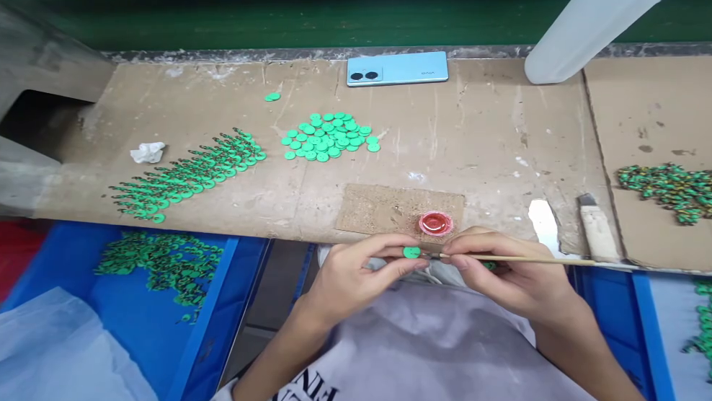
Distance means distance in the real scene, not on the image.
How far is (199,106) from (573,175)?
0.597m

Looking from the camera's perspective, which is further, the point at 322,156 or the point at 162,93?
the point at 162,93

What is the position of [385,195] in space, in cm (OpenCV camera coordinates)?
(4.1, -1.0, 31.4)

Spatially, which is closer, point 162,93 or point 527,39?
point 527,39

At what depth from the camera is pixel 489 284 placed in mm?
175

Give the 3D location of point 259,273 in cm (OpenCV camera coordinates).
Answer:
(-22.0, 21.8, 56.1)

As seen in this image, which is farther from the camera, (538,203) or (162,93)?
(162,93)

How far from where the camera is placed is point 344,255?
21.2 cm

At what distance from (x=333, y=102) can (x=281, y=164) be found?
0.156 metres

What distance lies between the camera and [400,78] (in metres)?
0.338

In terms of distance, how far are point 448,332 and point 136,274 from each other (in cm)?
69.1

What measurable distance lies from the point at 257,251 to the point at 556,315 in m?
0.518

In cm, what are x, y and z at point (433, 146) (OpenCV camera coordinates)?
(11.4, -10.4, 32.0)

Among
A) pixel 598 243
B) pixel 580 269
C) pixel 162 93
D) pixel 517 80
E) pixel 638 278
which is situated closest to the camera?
pixel 598 243

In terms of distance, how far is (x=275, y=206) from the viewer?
0.340 m

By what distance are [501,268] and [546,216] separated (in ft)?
0.496

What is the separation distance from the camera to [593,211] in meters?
0.266

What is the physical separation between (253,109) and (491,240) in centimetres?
41.9

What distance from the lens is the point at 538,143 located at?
0.974 feet

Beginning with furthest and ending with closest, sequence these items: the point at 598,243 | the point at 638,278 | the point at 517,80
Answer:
the point at 638,278, the point at 517,80, the point at 598,243

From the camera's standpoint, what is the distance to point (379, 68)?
34.5cm

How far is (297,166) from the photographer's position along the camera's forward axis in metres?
0.345

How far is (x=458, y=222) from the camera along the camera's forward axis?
29.5cm
